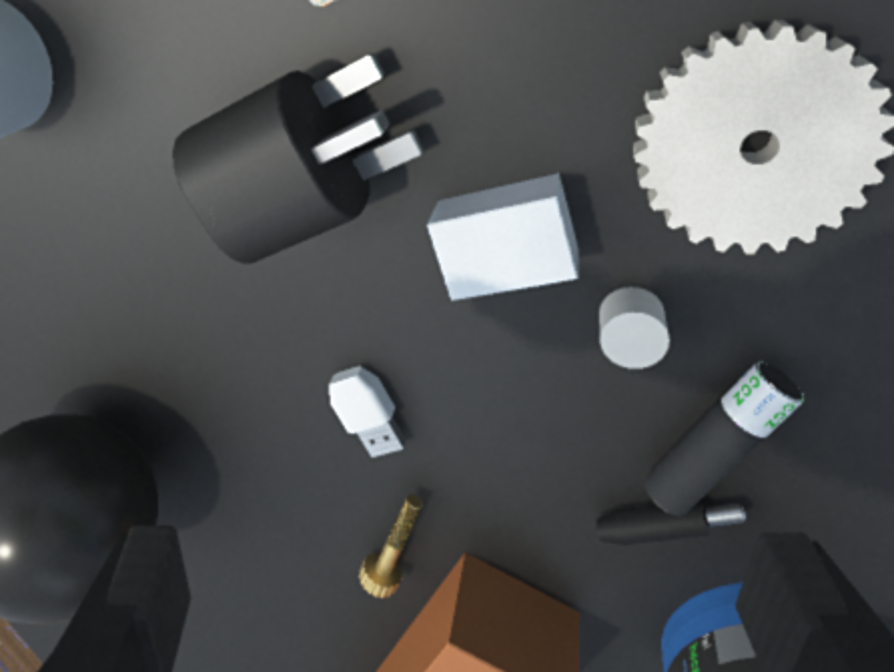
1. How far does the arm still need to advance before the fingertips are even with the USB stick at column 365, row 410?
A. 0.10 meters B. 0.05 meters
A.
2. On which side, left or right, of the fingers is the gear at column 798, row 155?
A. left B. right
B.
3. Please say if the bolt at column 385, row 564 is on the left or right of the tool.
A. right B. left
B.
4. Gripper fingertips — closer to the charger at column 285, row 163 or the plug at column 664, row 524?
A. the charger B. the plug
A.
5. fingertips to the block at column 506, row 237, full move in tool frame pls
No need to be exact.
0.02 meters to the right, then 0.01 meters up, then 0.09 meters forward
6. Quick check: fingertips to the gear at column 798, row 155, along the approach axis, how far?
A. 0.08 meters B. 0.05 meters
A.
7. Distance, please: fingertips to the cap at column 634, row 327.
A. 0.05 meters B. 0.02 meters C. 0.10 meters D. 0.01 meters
C.
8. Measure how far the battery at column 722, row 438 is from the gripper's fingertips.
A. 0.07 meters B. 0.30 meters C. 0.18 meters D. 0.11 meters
D.
